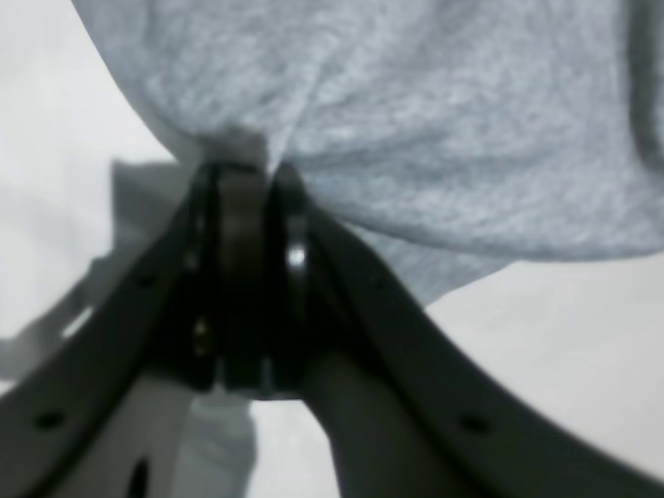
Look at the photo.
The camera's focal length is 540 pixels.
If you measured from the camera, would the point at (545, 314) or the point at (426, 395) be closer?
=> point at (426, 395)
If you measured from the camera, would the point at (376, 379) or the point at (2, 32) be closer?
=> point at (376, 379)
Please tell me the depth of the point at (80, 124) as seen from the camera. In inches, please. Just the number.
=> 7.5
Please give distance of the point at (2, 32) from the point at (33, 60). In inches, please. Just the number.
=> 0.5
